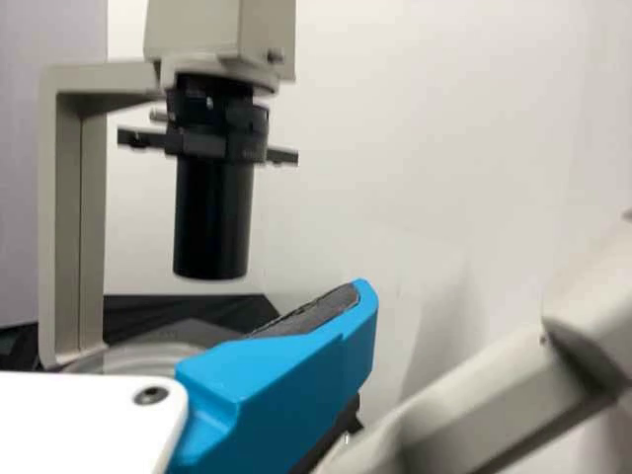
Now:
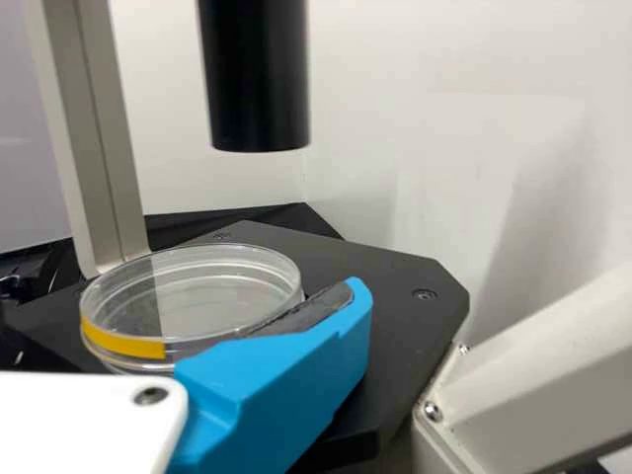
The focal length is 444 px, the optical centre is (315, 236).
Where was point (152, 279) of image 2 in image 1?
[104, 371]
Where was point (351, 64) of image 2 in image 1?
[311, 183]
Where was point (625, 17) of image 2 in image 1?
[494, 197]
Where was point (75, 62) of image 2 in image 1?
[72, 188]
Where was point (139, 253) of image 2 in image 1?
[95, 345]
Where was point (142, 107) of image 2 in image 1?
[120, 194]
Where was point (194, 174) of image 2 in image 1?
[159, 259]
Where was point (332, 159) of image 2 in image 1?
[289, 260]
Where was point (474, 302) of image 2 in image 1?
[392, 409]
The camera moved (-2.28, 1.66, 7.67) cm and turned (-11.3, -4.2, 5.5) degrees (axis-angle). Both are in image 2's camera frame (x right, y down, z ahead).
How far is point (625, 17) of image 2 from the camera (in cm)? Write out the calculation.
Match in image 1: (494, 197)
Lens distortion: small
Without the rotation = (494, 197) rotated by (11.3, 4.2, -5.5) degrees = (532, 83)
Disparity in x = 532 - 625 = -93 px
Pixels from centre = 532 - 315 = 217 px
Depth = (focal length * move right - pixels from centre * move ahead) / disparity = (444 * (-2.28) - 217 * 7.67) / (-93) = (-1012.32 - 1664.39) / (-93) = -2676.71 / (-93) = 28.8 cm
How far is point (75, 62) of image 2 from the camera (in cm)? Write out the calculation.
Match in image 1: (72, 188)
Lens distortion: small
Without the rotation = (72, 188) rotated by (11.3, 4.2, -5.5) degrees = (97, 122)
Disparity in y = 122 - 62 = 60 px
Pixels from centre = 122 - 236 = -114 px
Depth = (focal length * move down - pixels from centre * move ahead) / disparity = (444 * 1.66 - (-114) * 7.67) / 60 = (737.04 - (-874.38)) / 60 = 1611.42 / 60 = 26.9 cm
